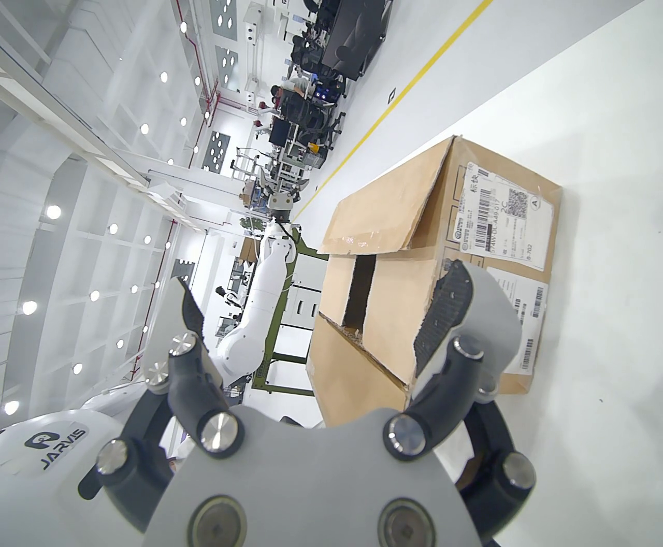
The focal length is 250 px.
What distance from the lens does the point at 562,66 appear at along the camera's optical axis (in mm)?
269

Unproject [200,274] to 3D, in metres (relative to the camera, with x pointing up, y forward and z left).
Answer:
(-0.330, 6.659, 3.251)

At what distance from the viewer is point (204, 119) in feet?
20.38

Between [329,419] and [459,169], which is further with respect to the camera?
[329,419]

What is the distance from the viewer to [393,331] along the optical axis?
0.840 feet

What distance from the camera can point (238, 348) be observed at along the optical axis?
602 mm

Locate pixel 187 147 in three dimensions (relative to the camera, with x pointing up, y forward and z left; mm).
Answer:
(2949, 6242, 3418)

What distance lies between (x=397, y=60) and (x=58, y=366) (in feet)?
24.50

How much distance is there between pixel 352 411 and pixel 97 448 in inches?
12.84

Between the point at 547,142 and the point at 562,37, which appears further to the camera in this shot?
the point at 562,37

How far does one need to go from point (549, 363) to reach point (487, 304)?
0.26m

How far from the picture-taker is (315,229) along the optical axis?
386.2 cm

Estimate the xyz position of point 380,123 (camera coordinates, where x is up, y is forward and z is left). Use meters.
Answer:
(1.402, 2.428, -0.598)

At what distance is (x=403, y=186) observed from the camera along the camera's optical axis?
27.3 cm

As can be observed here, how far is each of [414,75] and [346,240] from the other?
2287mm

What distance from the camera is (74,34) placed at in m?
2.97

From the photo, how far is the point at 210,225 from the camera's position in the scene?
6.95 meters

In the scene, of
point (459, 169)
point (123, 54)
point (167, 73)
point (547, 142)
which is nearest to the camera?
point (459, 169)

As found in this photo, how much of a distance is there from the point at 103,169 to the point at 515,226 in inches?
243.27

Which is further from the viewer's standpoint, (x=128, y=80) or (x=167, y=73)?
(x=167, y=73)

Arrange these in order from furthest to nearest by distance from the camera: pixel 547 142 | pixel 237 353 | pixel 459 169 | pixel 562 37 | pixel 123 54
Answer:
pixel 123 54, pixel 562 37, pixel 237 353, pixel 547 142, pixel 459 169

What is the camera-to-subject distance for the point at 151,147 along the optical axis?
5351 millimetres

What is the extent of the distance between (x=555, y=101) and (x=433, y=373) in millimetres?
406
